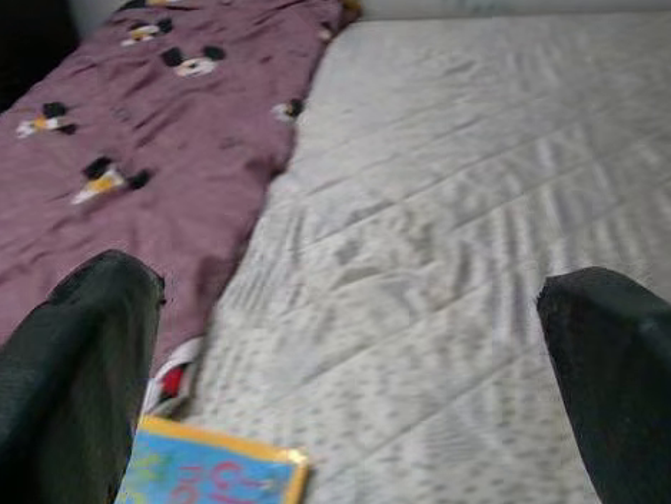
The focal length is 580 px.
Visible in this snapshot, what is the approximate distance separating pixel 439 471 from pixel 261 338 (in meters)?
0.223

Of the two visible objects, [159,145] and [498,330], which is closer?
[498,330]

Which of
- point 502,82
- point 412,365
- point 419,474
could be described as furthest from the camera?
point 502,82

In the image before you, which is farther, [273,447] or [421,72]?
[421,72]

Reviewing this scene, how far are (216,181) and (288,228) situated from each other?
0.438ft

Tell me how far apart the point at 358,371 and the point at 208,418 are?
145 millimetres

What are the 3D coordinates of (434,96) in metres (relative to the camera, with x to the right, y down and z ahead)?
(0.170, -0.266, 1.012)

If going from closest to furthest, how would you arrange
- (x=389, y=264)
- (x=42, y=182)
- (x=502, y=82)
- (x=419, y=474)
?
(x=419, y=474) → (x=389, y=264) → (x=42, y=182) → (x=502, y=82)

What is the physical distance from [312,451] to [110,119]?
0.748 m

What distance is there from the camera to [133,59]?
1183 mm

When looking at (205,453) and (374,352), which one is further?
(374,352)

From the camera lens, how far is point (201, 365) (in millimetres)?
572

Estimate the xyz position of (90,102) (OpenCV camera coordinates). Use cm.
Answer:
(-45.3, -27.7, 106.1)

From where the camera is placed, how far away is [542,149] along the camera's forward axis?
84.5 cm

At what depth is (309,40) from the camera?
3.989ft

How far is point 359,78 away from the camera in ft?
3.618

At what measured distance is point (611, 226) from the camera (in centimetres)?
69.4

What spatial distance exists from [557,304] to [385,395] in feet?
1.456

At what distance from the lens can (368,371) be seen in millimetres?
550

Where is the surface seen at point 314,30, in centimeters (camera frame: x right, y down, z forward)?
(-4.6, -47.1, 124.7)

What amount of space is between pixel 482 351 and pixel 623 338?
0.498 metres

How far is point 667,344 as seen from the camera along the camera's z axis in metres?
0.071

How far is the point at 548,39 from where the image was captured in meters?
1.182
